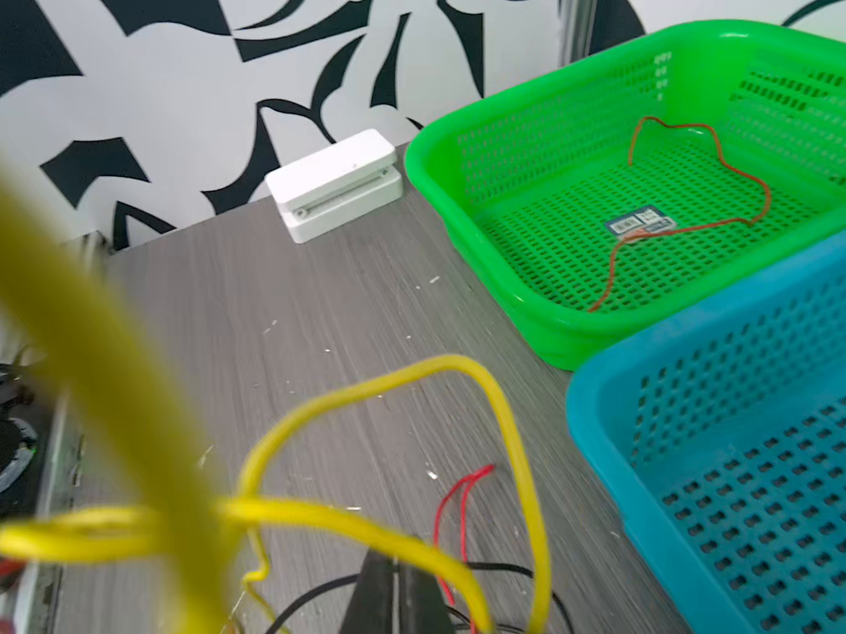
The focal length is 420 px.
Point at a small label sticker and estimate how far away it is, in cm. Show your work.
Location: (647, 218)
Endpoints: (605, 225), (670, 216)
Size in pixels = sqrt((670 - 605)**2 + (225 - 216)**2) = 66 px
Real size ~ 5.8 cm
Depth = focal length * real size / size in pixels = 420 * 5.8 / 66 = 36.9 cm
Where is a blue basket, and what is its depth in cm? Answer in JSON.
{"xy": [796, 430], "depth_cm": 25.7}
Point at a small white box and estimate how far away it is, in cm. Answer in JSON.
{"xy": [341, 182], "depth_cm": 43.6}
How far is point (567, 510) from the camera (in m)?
0.255
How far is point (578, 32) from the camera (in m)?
0.604
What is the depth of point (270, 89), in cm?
52.0
